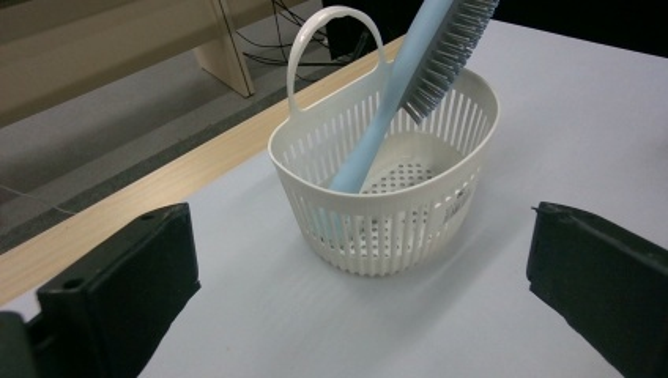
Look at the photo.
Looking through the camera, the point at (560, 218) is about 3.1 inches away.
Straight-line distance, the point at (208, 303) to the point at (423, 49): 9.4 inches.
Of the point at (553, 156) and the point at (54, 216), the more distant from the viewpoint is the point at (54, 216).
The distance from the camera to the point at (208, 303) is 10.3 inches.
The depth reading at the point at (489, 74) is 17.2 inches.
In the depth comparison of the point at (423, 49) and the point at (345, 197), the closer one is the point at (345, 197).
